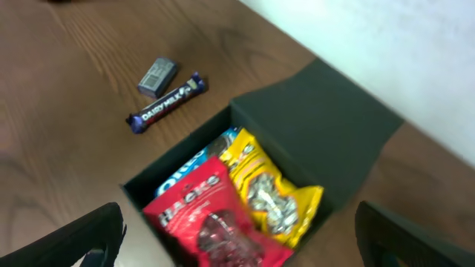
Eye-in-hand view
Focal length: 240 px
lateral correction for the yellow packet at (283, 205) = right
the yellow packet at (283, 205) distance along gripper axis (cm) = 16.8
TCP lateral offset to the box at (322, 127) (cm; use signs: + is right) = 13.5
the box at (322, 127) offset from fingertips along pointing direction (cm) = 27.6
